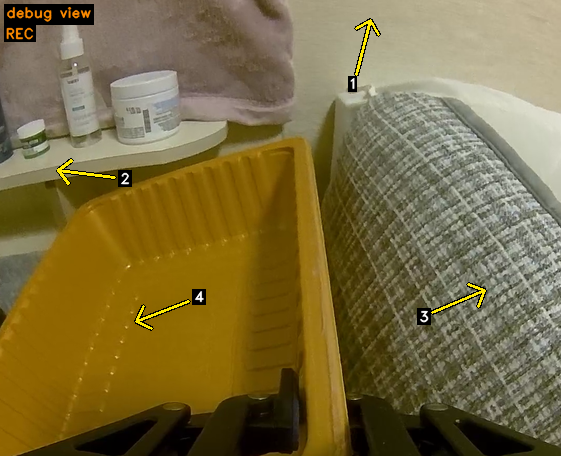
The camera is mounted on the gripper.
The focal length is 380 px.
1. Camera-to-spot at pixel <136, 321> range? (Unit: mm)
238 mm or so.
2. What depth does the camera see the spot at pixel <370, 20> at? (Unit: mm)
Estimated at 364 mm.
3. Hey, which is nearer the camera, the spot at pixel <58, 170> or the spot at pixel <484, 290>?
The spot at pixel <484, 290> is closer.
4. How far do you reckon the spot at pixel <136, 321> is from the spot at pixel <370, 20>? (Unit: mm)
About 360 mm.
